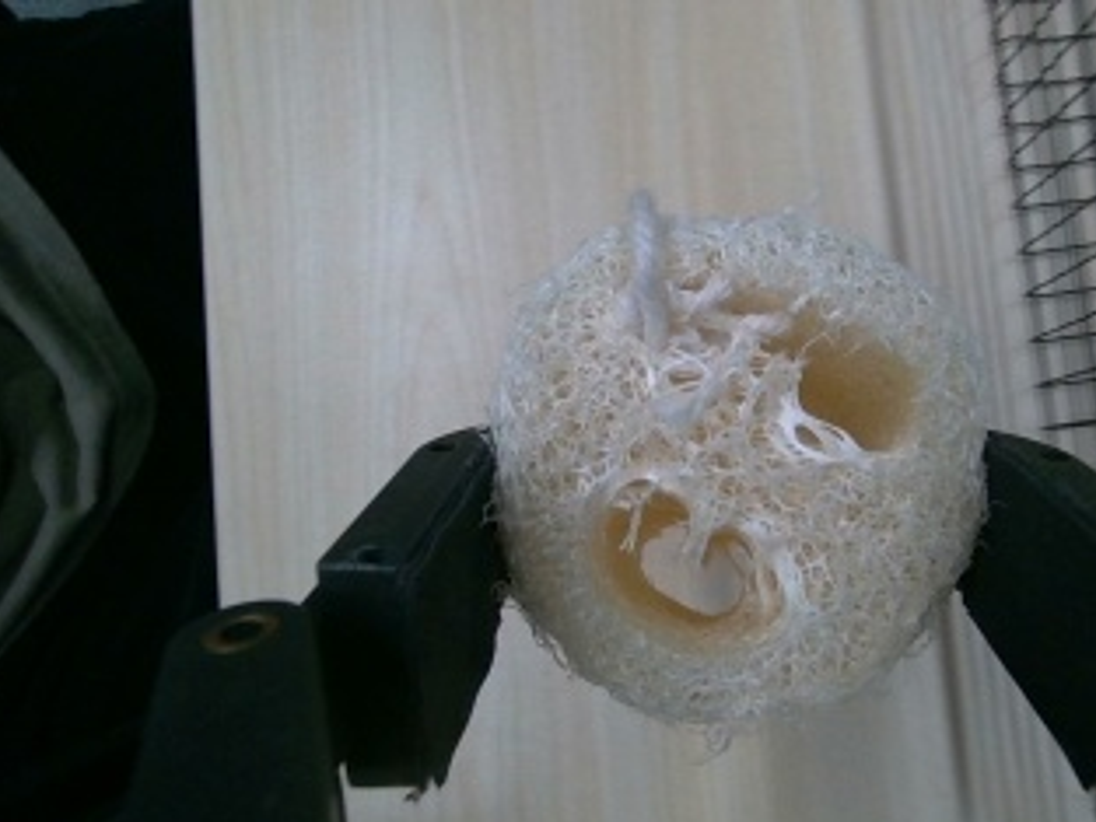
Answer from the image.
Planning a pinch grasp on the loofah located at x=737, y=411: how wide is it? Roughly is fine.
6 cm.
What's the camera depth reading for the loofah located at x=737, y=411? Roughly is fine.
8 cm.
